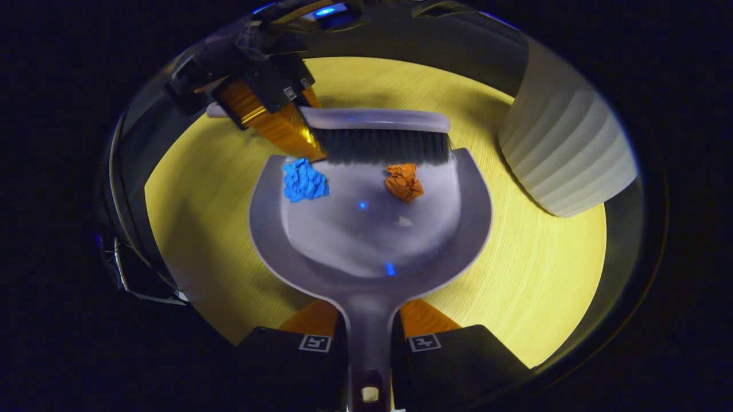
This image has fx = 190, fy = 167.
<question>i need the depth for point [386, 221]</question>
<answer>Depth: 15.6 cm.</answer>
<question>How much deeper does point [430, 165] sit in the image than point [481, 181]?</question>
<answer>Point [430, 165] sits 3.2 cm further back.</answer>
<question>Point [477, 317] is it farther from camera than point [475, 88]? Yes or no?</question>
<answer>No</answer>
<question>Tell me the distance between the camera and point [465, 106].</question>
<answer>Somewhere near 21.7 cm.</answer>
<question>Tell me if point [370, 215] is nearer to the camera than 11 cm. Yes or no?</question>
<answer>No</answer>
